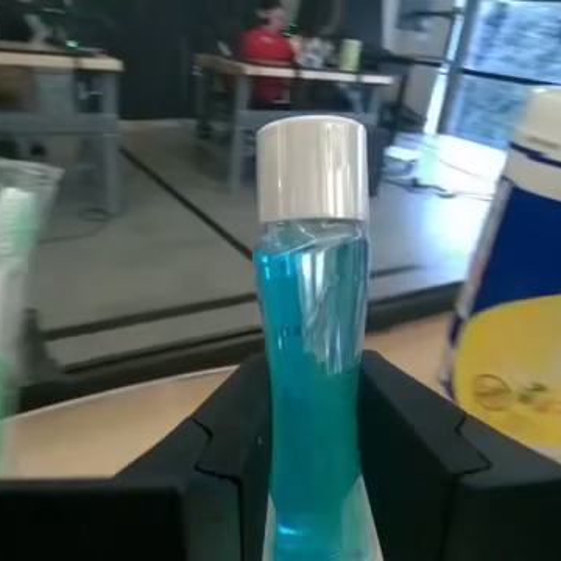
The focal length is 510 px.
In the image, to move the blue tube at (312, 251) to the white cap at (312, 147), is the direction down or up?
[A] up
[B] down
A
Is a gripper opening of 10 mm wide enough to fit around the white cap at (312, 147)?
[A] No
[B] Yes
A
